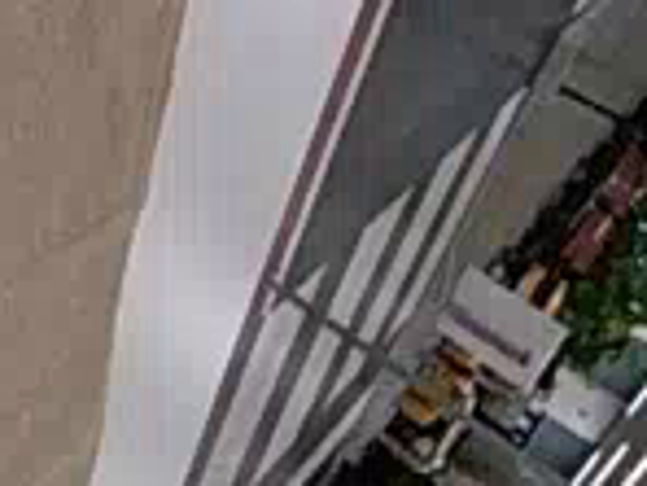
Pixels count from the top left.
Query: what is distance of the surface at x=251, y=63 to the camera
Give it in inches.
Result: 20.9
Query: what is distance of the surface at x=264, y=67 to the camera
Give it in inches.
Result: 21.6
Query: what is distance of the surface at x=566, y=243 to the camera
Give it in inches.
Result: 430.3
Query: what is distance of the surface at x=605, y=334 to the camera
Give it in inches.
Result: 408.7
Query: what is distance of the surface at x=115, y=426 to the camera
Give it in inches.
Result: 26.5
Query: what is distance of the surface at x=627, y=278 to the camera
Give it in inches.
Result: 416.8
